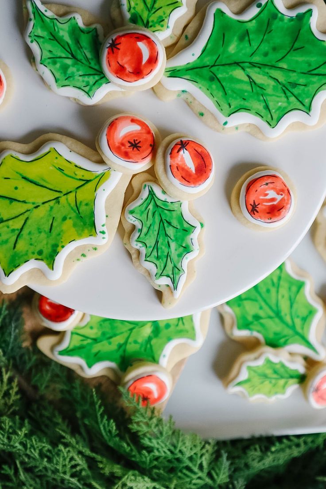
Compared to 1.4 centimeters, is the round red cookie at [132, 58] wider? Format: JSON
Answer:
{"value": true}
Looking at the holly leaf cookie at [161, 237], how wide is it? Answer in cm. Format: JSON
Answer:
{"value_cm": 3.7}
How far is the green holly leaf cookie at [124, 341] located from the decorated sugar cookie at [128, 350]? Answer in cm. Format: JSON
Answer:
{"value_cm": 0.6}
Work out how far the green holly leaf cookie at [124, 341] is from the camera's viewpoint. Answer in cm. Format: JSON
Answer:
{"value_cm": 40.2}
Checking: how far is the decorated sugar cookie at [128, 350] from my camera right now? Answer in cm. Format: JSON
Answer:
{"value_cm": 40.3}
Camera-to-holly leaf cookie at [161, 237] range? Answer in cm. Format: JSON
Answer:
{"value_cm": 34.5}
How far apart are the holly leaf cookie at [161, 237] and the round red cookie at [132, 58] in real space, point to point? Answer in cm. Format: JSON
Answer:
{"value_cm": 8.2}
